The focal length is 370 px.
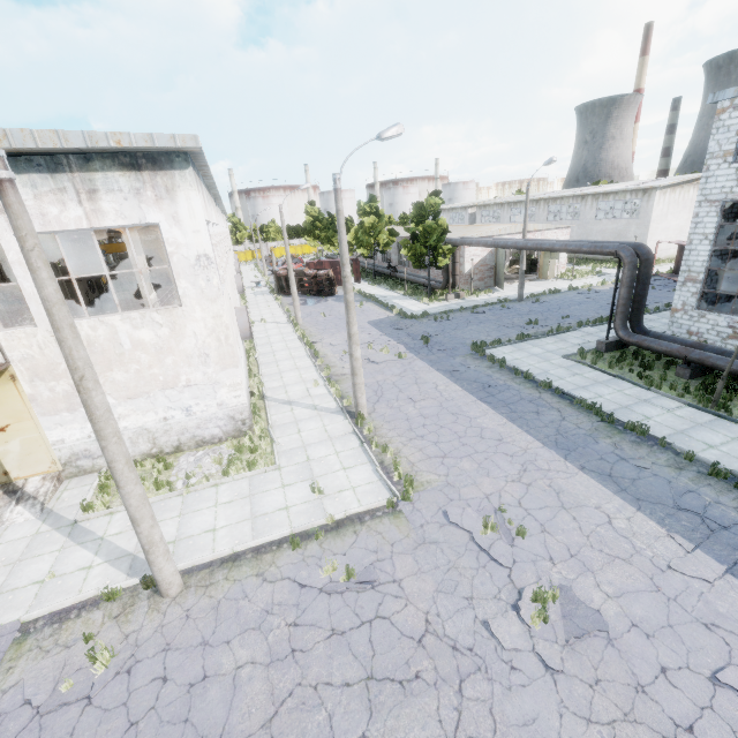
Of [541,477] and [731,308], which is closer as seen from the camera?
[541,477]

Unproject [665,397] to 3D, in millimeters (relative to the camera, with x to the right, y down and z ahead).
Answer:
(11787, 1122, 14648)

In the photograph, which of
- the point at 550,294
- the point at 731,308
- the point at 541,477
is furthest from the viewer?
the point at 550,294

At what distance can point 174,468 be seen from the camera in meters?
13.0

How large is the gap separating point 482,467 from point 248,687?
319 inches

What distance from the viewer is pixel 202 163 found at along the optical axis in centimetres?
1317

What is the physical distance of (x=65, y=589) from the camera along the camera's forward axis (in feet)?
29.0

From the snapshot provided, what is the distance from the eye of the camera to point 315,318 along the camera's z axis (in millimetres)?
31547

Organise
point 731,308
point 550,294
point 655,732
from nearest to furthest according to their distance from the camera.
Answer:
point 655,732, point 731,308, point 550,294

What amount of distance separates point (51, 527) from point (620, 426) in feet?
61.1

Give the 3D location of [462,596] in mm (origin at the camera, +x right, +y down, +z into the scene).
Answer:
(1999, 4843, 7848)

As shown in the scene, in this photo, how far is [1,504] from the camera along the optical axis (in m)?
11.7

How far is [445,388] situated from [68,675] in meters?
14.6

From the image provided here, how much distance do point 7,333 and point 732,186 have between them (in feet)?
93.9

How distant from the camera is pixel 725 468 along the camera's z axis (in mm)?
10250

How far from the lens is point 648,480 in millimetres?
10539

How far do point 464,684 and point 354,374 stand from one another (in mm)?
9854

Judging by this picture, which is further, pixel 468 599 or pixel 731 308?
pixel 731 308

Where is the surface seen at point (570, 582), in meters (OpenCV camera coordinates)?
(4.32, 4.59, 7.93)

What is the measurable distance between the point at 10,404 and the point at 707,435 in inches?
889

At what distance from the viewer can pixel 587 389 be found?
15.9 meters

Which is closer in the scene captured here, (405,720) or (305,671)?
(405,720)

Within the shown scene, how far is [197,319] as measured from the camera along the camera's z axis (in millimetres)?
12656
